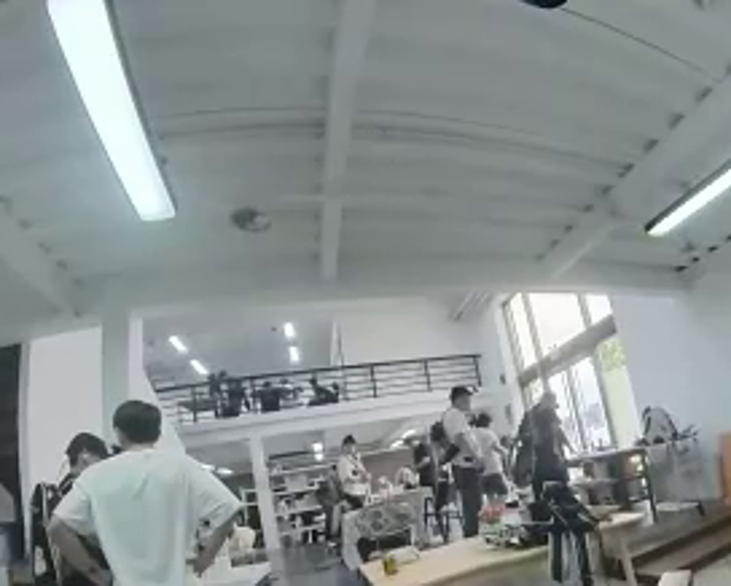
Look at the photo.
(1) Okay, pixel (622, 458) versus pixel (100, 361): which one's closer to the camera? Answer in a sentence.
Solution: In the comparison between pixel (622, 458) and pixel (100, 361), the closer to the camera is pixel (100, 361).
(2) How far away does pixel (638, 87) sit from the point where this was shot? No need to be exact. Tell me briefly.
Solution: The depth of pixel (638, 87) is 1.8 m.
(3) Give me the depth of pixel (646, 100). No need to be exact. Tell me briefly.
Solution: The z-distance from the camera to pixel (646, 100) is 1.9 m.
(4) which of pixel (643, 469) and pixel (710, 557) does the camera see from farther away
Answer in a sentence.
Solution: In terms of distance to the camera, between pixel (643, 469) and pixel (710, 557) the larger belongs to pixel (643, 469).
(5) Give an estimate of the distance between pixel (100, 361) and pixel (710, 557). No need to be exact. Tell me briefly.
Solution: The estimated distance from pixel (710, 557) to pixel (100, 361) is 4.8 m.
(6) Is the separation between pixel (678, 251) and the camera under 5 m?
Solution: yep
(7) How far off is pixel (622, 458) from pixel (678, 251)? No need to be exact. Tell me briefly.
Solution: The 3D distance between pixel (678, 251) and pixel (622, 458) comes to 2.4 m.
